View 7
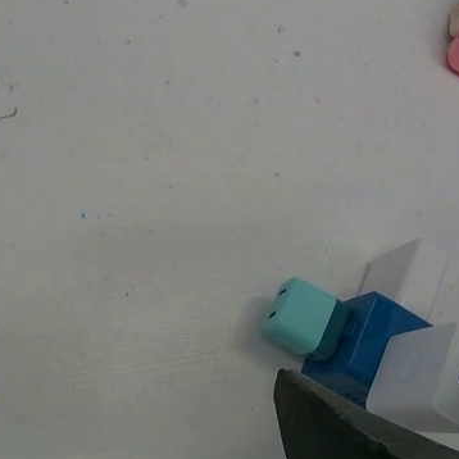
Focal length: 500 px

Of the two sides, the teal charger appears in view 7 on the right.
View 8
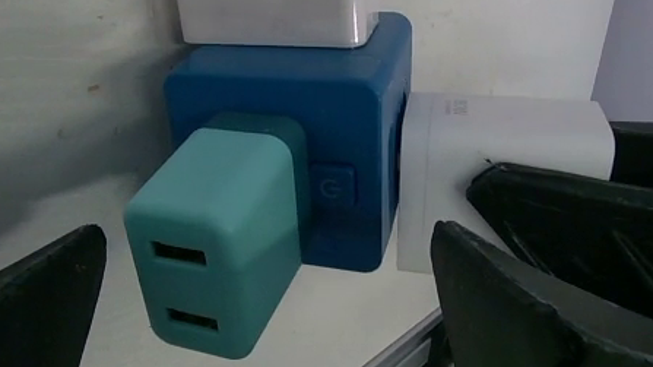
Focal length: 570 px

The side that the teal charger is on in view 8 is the left.
